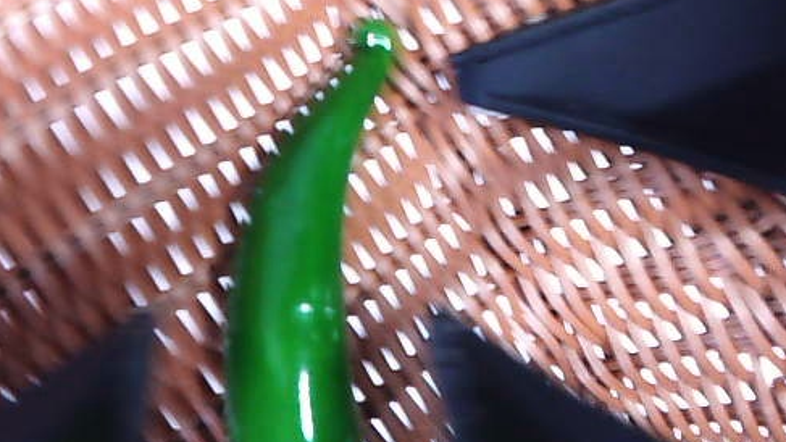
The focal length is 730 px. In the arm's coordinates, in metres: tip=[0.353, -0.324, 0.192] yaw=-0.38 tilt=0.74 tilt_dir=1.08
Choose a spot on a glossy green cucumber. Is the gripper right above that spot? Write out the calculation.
Glossy green cucumber: at (296, 441)
Where the gripper would land: (292, 330)
Offset right in the picture ≈ -0.003 m
Offset up in the picture ≈ -0.020 m
Picture right, in the arm's axes = (cos(yaw), sin(yaw)) = (cos(-0.38), sin(-0.38)) = (0.929, -0.371)
Picture up, in the arm's axes = (-sin(yaw), cos(yaw)) = (0.371, 0.929)
Move = offset right × picture right + offset up × picture up = -0.003 × (0.929, -0.371) + (-0.020) × (0.371, 0.929) = (-0.010, -0.017) m
Target = tip + move = (0.353, -0.324) + (-0.010, -0.017) = (0.343, -0.341) m
Length of the move = √((-0.010)² + (-0.017)²) = 0.01972 m
Lined up (within 0.02 m)? 0.01972 < 0.02, so yes
